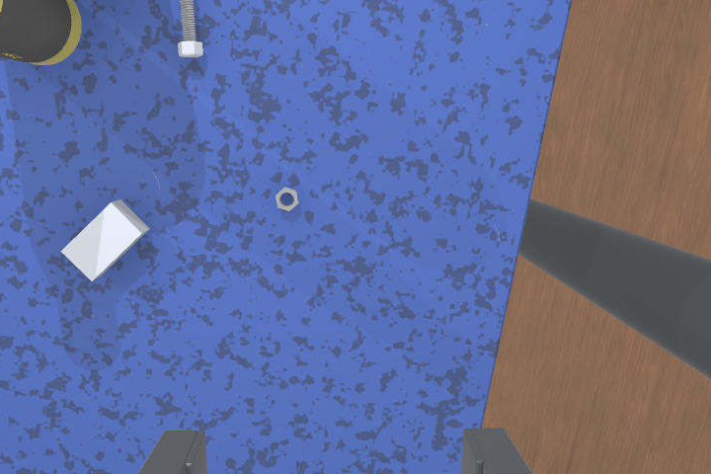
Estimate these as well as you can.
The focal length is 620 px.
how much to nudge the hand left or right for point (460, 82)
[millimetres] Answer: Around 78 mm to the right.
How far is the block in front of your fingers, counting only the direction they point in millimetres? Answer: 227 mm ahead.
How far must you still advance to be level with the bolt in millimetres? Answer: Roughly 239 mm.
